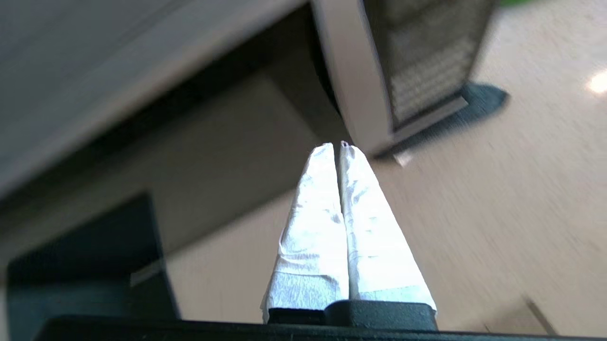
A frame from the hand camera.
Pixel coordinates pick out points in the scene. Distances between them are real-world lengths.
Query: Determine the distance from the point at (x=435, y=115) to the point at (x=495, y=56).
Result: The actual distance between the point at (x=435, y=115) and the point at (x=495, y=56) is close to 0.139 m.
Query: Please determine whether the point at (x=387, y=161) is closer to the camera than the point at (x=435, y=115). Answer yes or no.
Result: No
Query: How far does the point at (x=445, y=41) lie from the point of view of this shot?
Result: The scene depth at the point at (x=445, y=41) is 0.217 m.
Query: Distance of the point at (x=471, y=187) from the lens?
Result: The estimated depth of the point at (x=471, y=187) from the camera is 0.349 m.
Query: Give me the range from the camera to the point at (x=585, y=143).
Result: The camera is separated from the point at (x=585, y=143) by 0.328 m.
